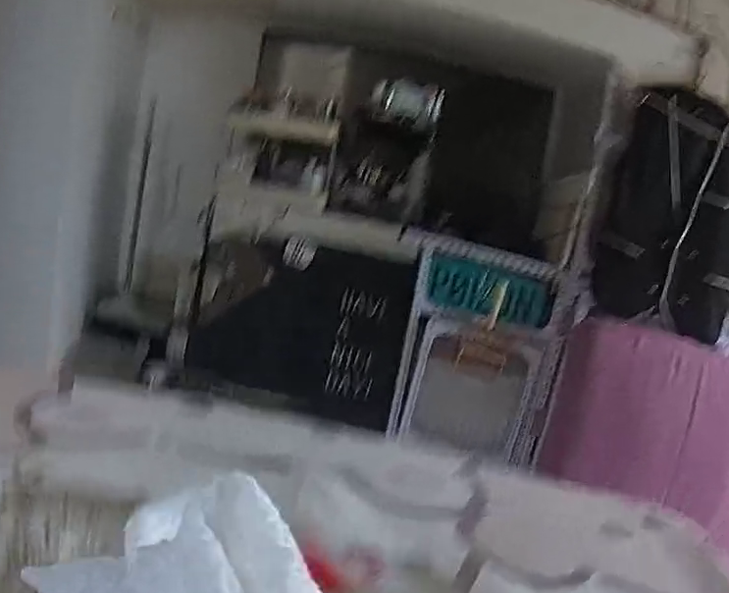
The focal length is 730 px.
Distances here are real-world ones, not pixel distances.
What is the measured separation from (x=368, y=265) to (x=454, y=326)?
292mm

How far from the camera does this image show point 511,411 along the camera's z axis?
2.03 metres

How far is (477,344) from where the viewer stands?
1.99 m

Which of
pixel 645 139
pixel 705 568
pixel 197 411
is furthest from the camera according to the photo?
pixel 645 139

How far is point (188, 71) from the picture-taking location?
2.37m

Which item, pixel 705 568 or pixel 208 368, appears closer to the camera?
pixel 705 568

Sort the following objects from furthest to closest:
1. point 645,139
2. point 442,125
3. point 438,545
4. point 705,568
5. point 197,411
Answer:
point 442,125 → point 645,139 → point 197,411 → point 705,568 → point 438,545

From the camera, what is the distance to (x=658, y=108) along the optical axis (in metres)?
1.86

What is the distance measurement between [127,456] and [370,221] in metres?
1.65

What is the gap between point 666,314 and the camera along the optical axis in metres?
1.92

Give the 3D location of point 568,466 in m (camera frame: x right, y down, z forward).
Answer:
(0.536, 0.411, 1.822)

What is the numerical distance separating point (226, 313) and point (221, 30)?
0.99m

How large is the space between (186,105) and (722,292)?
1741 mm

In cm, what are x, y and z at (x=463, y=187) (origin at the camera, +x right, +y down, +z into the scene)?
(32.3, -36.3, 236.2)

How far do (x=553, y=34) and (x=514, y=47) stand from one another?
0.22m

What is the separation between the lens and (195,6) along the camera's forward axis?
7.261 feet

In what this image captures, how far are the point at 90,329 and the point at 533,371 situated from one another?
54.67 inches

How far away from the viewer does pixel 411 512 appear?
0.45 meters

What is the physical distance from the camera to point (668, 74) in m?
1.87

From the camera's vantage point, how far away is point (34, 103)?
76.27 inches

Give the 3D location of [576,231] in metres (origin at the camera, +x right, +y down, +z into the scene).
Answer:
(0.575, -0.200, 1.953)

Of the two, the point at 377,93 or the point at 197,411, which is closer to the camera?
the point at 197,411

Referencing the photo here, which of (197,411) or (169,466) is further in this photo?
(197,411)
